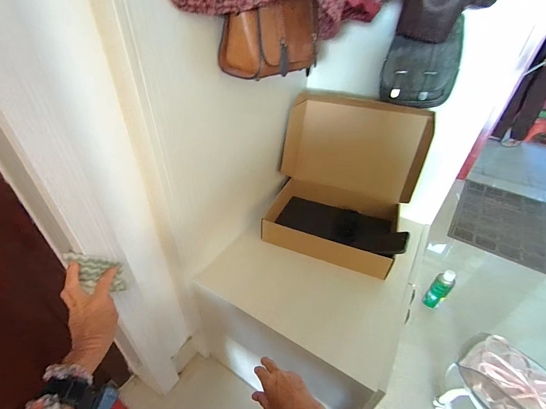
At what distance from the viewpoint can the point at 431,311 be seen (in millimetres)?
1112

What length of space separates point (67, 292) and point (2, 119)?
0.884 feet

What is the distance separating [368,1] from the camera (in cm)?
51.0

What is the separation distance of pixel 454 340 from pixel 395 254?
2.310 feet

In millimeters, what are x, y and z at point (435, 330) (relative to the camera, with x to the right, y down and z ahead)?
(664, 521, 1091)

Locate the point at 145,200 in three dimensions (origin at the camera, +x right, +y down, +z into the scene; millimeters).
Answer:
(-272, -6, 564)

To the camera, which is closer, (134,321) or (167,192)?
(167,192)

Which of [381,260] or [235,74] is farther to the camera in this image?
[381,260]

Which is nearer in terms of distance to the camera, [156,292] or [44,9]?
[44,9]

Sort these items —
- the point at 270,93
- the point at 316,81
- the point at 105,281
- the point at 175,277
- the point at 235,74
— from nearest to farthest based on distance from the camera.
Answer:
1. the point at 105,281
2. the point at 235,74
3. the point at 175,277
4. the point at 270,93
5. the point at 316,81

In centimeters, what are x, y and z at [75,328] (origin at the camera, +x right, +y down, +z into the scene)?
(-32.4, 20.5, 41.8)

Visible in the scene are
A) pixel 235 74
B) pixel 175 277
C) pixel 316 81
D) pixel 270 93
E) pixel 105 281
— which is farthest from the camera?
pixel 316 81

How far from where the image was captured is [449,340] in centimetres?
105.4

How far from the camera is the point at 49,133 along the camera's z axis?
1.169ft

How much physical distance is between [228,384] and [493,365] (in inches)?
30.16

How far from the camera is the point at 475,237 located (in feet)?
5.42

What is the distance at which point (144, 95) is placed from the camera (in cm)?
41.5

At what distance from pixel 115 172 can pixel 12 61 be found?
0.21 meters

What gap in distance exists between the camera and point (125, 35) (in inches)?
14.41

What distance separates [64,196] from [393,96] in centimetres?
70.7

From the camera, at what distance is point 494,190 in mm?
1849

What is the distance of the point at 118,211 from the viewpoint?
504mm

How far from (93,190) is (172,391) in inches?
30.50
